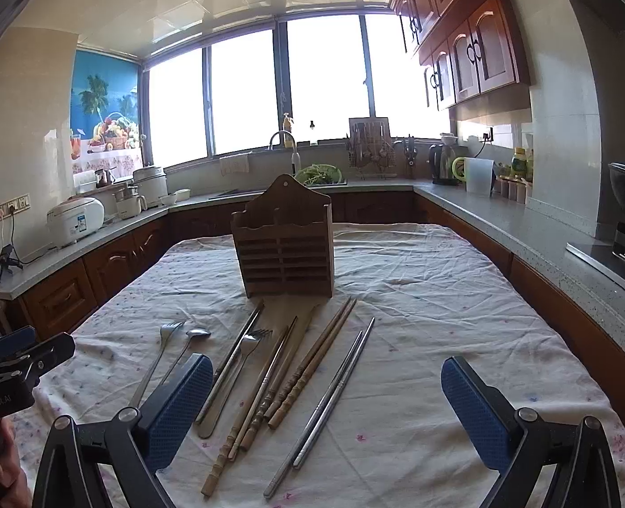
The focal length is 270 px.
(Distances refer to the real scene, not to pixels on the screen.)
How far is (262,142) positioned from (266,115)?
230mm

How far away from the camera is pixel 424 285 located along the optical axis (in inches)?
16.26

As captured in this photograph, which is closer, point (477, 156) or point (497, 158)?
point (497, 158)

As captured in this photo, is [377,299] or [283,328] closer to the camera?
[283,328]

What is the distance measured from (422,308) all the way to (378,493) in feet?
0.87

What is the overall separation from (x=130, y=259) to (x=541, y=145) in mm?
1816

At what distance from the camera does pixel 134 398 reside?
228 millimetres

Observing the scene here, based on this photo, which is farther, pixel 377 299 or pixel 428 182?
pixel 428 182

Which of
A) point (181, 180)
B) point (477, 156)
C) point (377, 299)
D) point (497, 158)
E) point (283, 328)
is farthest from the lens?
point (181, 180)

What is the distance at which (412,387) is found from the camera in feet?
0.74

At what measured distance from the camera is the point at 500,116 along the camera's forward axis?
113.2 cm

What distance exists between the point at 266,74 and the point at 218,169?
880mm

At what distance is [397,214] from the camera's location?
1.38 metres

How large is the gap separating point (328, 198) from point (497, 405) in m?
0.40

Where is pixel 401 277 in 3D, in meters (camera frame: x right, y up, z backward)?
(0.152, -0.039, -0.450)

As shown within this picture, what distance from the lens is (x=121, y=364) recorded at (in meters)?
0.28

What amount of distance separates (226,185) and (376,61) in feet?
5.02

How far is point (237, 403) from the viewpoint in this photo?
23.0 cm

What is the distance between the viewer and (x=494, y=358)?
0.776 feet

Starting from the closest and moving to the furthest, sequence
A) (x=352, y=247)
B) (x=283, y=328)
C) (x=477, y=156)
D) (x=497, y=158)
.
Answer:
(x=283, y=328), (x=352, y=247), (x=497, y=158), (x=477, y=156)

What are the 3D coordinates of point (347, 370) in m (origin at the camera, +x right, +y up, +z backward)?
(0.035, -0.120, -0.263)

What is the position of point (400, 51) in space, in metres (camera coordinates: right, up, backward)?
(0.643, 1.592, -1.615)

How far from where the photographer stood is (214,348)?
0.32 m
